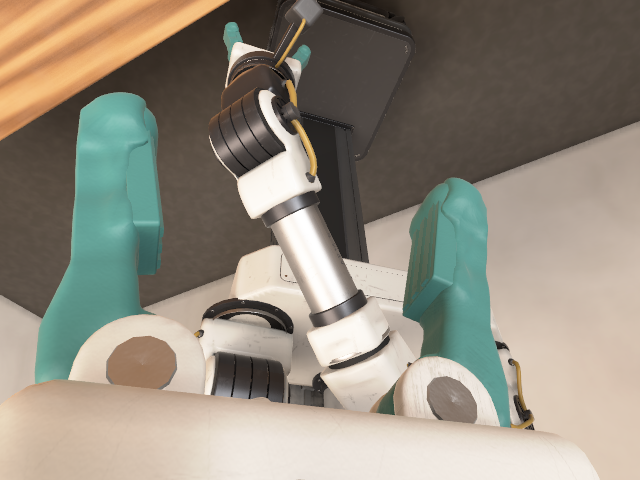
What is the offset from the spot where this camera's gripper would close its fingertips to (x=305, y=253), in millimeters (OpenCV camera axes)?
(-6, 31, 249)

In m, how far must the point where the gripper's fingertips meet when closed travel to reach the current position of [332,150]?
1.208

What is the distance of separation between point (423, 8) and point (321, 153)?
1.983ft

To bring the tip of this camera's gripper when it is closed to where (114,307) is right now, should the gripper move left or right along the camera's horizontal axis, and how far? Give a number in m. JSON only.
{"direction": "left", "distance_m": 0.026}

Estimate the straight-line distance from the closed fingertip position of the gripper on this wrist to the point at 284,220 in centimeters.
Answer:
25.2

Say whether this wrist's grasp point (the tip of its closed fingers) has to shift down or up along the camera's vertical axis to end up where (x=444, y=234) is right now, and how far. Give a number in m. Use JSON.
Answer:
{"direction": "down", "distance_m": 0.018}

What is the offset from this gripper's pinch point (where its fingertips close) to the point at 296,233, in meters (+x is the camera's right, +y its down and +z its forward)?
(-0.014, 0.014, 0.249)

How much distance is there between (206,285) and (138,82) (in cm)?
114.2

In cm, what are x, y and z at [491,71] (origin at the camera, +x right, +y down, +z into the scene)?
(61.0, -59.9, 156.4)

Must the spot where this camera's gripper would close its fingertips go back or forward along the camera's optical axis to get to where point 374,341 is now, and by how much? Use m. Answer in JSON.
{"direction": "forward", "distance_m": 0.238}

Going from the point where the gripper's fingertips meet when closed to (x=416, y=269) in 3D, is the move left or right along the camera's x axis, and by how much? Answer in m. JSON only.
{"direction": "right", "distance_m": 0.030}

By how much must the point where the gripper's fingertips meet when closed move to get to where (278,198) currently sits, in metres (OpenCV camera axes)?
(-0.028, -0.015, 0.243)

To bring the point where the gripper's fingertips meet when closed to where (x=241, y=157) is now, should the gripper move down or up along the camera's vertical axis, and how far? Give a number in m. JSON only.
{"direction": "up", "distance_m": 0.051}

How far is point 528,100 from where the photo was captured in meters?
1.649

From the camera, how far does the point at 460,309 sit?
94 mm

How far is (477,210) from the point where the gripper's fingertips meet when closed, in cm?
4.9

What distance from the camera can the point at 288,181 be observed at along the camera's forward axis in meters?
0.359

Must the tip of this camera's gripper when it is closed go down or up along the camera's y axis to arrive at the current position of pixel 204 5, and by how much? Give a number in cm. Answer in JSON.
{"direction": "up", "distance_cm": 35.0}

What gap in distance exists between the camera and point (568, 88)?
1.618m

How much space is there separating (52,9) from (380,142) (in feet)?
4.137
